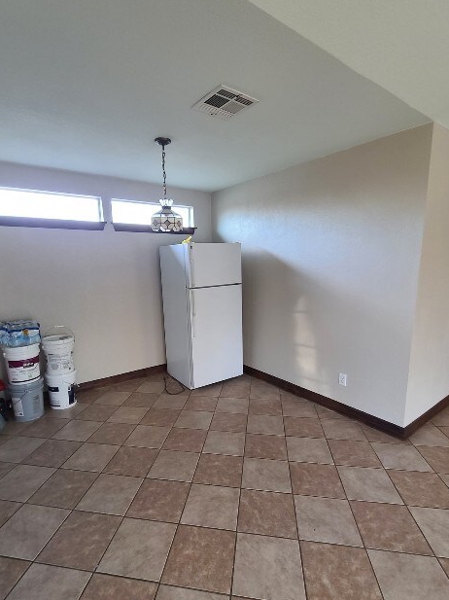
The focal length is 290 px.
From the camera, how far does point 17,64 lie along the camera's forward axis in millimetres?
1468

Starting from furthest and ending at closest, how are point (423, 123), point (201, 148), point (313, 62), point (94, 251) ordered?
point (94, 251)
point (201, 148)
point (423, 123)
point (313, 62)

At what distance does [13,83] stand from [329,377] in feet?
10.6

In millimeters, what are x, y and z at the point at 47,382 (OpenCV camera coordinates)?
(-1872, 878, 2946)

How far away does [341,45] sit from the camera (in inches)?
54.8

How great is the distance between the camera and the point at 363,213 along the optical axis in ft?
8.45

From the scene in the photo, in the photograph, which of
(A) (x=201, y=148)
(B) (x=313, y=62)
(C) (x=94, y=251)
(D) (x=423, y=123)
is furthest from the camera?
(C) (x=94, y=251)

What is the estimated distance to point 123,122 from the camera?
2065mm

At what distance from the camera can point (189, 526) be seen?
159 cm

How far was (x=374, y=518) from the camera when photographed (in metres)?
1.65

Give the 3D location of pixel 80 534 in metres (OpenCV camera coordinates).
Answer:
(-0.81, 1.32, 1.53)

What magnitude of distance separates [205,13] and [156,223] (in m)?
1.50

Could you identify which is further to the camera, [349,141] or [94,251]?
[94,251]

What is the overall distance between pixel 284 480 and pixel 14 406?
2.58 meters

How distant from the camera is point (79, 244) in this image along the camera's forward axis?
3.28 metres

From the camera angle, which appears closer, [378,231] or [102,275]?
[378,231]

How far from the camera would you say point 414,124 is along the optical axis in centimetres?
222

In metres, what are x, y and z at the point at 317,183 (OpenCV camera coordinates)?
(0.89, -1.11, 2.92)

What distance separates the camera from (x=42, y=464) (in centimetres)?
211

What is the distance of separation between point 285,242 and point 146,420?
7.74 ft

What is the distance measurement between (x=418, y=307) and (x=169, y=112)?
7.54ft

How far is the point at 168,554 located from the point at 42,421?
200 cm

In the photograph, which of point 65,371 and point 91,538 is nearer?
point 91,538
